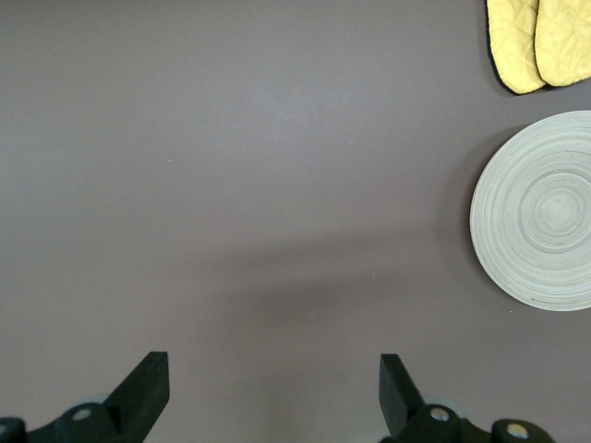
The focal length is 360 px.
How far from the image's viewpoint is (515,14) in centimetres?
50.8

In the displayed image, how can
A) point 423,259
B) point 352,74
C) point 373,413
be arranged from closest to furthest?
point 352,74
point 423,259
point 373,413

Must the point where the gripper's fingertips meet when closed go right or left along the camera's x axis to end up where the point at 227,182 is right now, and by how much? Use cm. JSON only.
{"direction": "left", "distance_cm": 9.9}

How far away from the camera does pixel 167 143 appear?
0.55 m

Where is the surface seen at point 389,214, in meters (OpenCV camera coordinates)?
(0.142, -0.017, 0.558)

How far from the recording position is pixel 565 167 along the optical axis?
1.735ft

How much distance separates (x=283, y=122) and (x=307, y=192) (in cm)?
11.1

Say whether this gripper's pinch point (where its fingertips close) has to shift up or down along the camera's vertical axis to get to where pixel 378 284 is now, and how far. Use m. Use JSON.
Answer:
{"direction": "down", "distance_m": 0.033}

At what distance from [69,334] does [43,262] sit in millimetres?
128

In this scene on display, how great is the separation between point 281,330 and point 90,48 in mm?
523

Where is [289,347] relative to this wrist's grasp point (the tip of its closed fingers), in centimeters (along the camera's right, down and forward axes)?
(-0.4, 14.1, 43.0)

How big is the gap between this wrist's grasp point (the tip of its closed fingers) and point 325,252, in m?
0.41

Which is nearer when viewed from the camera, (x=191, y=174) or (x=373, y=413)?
(x=191, y=174)

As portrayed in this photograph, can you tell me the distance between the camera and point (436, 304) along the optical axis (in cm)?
58.1

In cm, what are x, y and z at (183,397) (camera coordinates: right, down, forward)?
(-19.8, 29.6, 61.2)

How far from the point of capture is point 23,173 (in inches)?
21.90

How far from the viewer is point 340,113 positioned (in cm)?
53.6

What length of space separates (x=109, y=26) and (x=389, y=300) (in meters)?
0.60

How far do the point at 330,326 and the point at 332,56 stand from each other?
1.374ft

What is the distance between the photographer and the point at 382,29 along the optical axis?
0.52 m

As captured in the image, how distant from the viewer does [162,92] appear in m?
0.54

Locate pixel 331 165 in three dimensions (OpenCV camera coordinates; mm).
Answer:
(51, -91, 547)

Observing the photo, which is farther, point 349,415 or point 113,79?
point 349,415

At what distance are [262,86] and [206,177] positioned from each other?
16.2 centimetres

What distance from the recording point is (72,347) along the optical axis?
1.969ft

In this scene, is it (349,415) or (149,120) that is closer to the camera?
(149,120)

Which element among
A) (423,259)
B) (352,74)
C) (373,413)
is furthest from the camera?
(373,413)
